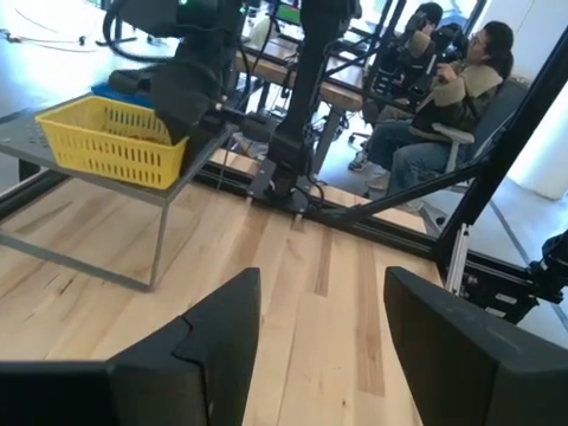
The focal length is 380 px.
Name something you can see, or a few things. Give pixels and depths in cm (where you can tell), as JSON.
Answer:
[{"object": "table", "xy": [83, 172], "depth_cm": 43.5}, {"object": "yellow plastic basket", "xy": [114, 136]}]

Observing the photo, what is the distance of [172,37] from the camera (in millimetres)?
346

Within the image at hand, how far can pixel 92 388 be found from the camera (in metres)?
0.035

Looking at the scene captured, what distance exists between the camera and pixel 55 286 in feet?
1.589

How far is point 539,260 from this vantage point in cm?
81.6

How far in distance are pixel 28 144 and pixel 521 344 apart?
0.528 metres

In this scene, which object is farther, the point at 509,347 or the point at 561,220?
the point at 561,220

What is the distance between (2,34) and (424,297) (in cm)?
479.7

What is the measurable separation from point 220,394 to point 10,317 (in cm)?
48.0

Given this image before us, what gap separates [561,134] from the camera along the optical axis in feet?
12.339

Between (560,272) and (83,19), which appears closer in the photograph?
(560,272)

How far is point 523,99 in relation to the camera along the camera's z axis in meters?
0.628

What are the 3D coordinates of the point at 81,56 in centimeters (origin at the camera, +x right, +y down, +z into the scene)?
(-199.3, -154.2, 379.3)

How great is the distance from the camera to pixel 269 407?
43.2 centimetres

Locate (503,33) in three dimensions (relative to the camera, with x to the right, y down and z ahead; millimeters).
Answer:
(1227, -1002, 2100)

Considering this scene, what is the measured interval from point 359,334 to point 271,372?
0.527ft

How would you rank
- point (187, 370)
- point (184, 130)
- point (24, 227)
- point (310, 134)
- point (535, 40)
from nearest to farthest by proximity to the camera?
point (187, 370), point (184, 130), point (24, 227), point (310, 134), point (535, 40)

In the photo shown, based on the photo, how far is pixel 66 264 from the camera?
0.517 metres
